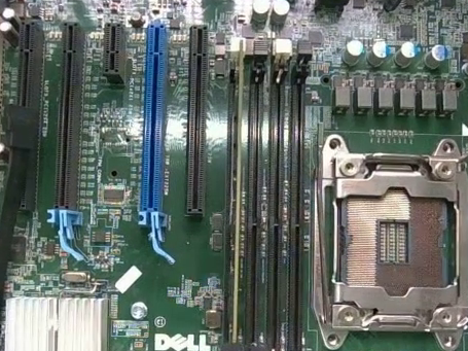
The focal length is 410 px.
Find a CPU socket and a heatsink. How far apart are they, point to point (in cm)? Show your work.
CPU socket: at (393, 210), depth ≈ 19.4 cm
Heatsink: at (57, 336), depth ≈ 18.5 cm
Offset across the image ≈ 16.9 cm
Depth offset = 19.4 - 18.5 = 0.9 cm
Straight-line distance = √(offset across the image² + depth offset²) = √(16.9² + 0.9²) = 16.9 cm
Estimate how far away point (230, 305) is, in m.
0.19
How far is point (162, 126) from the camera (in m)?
0.19
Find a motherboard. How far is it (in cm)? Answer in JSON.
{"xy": [187, 169], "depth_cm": 19.4}
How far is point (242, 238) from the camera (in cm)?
19.3
